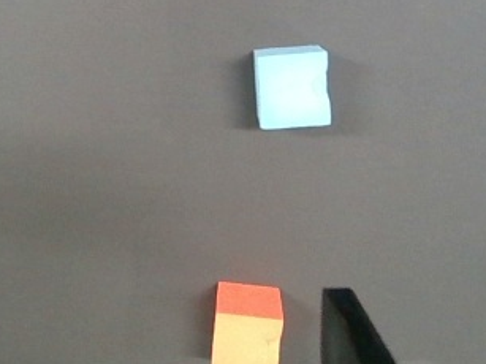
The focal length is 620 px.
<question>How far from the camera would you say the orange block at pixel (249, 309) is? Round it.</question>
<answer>about 22 inches</answer>
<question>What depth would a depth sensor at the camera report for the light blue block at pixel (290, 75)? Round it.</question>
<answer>about 20 inches</answer>
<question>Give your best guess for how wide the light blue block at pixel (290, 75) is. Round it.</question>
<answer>about 2 inches</answer>
